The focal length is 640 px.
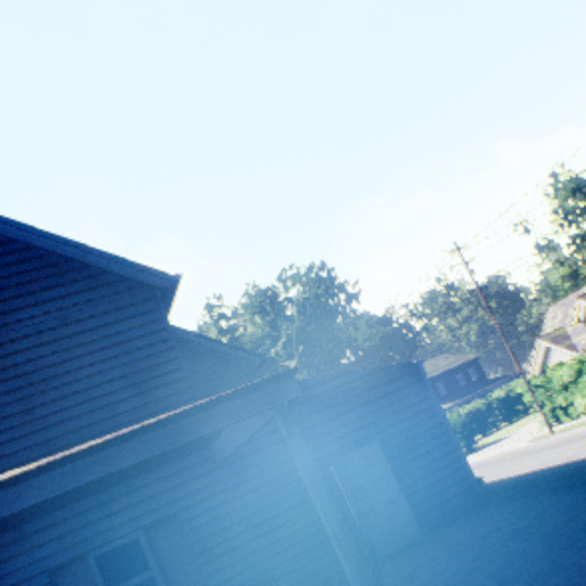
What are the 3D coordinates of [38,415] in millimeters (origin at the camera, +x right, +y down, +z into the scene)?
(-4702, 2348, 11821)

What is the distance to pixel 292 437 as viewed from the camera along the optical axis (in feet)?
26.6

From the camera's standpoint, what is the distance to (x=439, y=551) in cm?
1048

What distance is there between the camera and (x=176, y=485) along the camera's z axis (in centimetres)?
1198

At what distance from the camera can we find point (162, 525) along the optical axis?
11.6 metres

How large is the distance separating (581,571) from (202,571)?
7.35m

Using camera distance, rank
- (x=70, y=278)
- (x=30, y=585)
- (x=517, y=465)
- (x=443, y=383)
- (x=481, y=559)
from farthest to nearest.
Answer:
(x=443, y=383)
(x=517, y=465)
(x=70, y=278)
(x=30, y=585)
(x=481, y=559)

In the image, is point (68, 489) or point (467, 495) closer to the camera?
point (68, 489)

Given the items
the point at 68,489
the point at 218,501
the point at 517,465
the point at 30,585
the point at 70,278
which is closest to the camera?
the point at 68,489

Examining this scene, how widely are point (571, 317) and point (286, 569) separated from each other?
130 ft

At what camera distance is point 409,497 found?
43.5 ft

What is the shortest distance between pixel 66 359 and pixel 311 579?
21.0ft

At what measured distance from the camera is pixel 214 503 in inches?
474

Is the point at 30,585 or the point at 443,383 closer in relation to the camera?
the point at 30,585

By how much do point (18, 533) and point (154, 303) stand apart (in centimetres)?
505

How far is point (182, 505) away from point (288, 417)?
191 inches

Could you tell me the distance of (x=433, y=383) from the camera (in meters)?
72.8

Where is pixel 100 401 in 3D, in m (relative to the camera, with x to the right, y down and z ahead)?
(-3.69, 2.17, 12.25)

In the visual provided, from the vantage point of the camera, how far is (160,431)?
7.36 m

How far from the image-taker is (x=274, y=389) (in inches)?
315

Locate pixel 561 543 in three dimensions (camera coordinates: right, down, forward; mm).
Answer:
(3426, 3222, 7639)

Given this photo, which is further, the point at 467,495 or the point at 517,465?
the point at 517,465

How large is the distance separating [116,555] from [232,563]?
214cm
